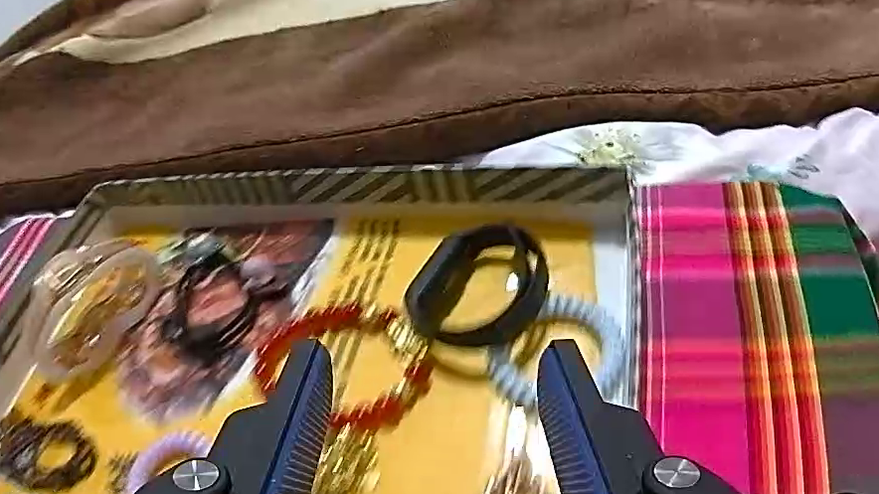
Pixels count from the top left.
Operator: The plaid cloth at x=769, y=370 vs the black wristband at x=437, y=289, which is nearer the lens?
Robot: The plaid cloth is closer to the camera.
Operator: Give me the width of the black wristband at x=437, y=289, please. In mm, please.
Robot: It measures about 58 millimetres.
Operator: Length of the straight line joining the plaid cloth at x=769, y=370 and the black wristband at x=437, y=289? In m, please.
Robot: It's about 0.143 metres.
